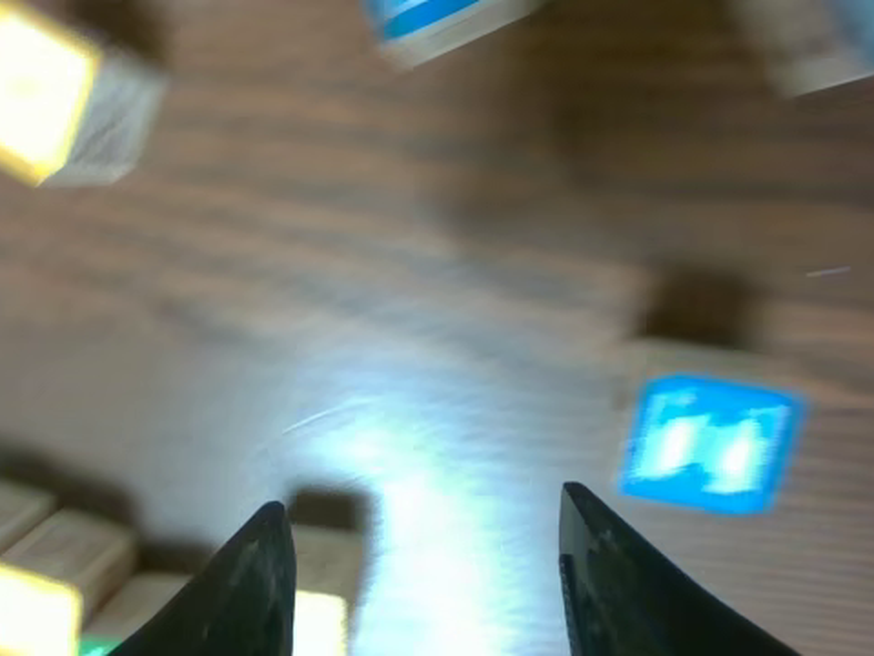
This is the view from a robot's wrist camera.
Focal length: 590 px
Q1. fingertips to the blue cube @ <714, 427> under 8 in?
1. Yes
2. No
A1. 1

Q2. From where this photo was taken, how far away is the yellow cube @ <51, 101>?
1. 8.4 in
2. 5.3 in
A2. 2

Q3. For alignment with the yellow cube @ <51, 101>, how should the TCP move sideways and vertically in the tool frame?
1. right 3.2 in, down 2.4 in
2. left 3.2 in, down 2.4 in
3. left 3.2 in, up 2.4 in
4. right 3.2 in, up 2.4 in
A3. 3

